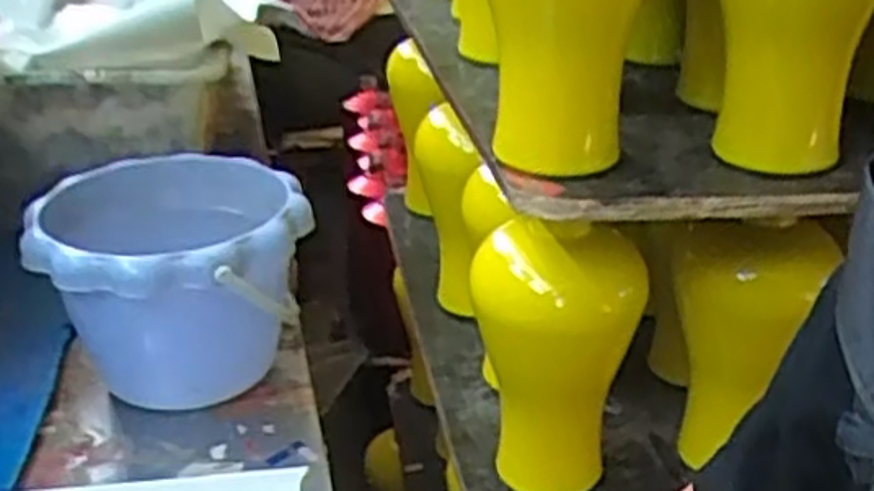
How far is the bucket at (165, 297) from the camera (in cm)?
63.5
